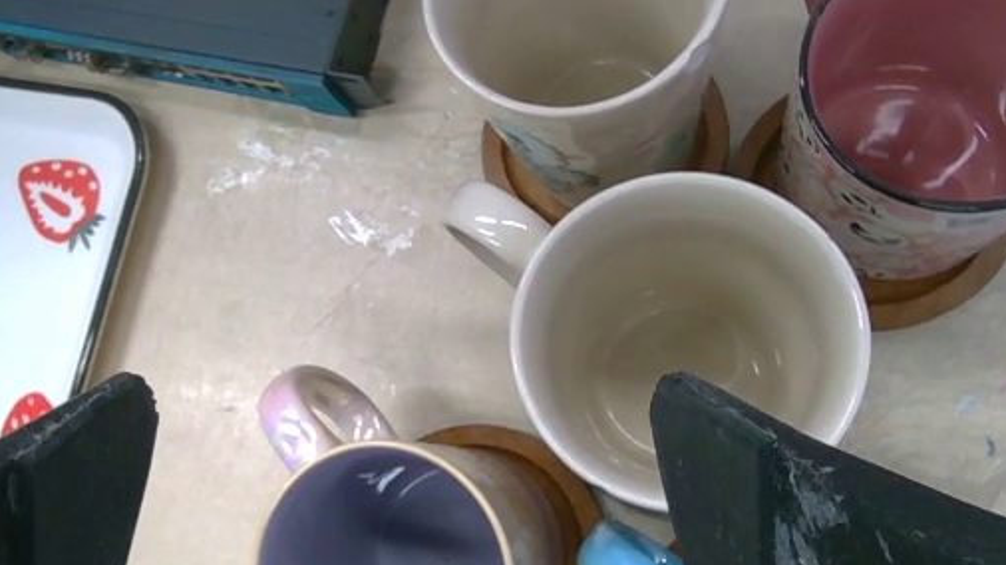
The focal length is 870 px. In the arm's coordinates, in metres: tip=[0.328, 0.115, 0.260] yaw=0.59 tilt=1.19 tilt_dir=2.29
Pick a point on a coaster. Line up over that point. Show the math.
Coaster: at (907, 303)
Going straight down, the gripper lands at: (586, 476)
Offset right in the image ≈ 0.131 m
Offset up in the image ≈ 0.063 m
Image right, in the arm's axes = (cos(yaw), sin(yaw)) = (cos(0.59), sin(0.59)) = (0.831, 0.556)
Image up, in the arm's axes = (-sin(yaw), cos(yaw)) = (-0.556, 0.831)
Move = offset right * image right + offset up * image up = 0.131 * (0.831, 0.556) + 0.063 * (-0.556, 0.831) = (0.074, 0.125) m
New position = tip + move = (0.328, 0.115) + (0.074, 0.125) = (0.402, 0.240) m
Distance to move = sqrt(0.074^2 + 0.125^2) = 0.145 m
Lined up already (within 0.02 m)? 0.145 >= 0.02, so no
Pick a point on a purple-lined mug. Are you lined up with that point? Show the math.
Purple-lined mug: at (410, 558)
Going straight down, the gripper lands at: (586, 476)
Offset right in the image ≈ -0.076 m
Offset up in the image ≈ -0.035 m
Image right, in the arm's axes = (cos(yaw), sin(yaw)) = (cos(0.59), sin(0.59)) = (0.831, 0.556)
Image up, in the arm's axes = (-sin(yaw), cos(yaw)) = (-0.556, 0.831)
Move = offset right * image right + offset up * image up = -0.076 * (0.831, 0.556) + (-0.035) * (-0.556, 0.831) = (-0.044, -0.071) m
New position = tip + move = (0.328, 0.115) + (-0.044, -0.071) = (0.284, 0.044) m
Distance to move = sqrt((-0.044)^2 + (-0.071)^2) = 0.084 m
Lined up (within 0.02 m)? 0.084 >= 0.02, so no
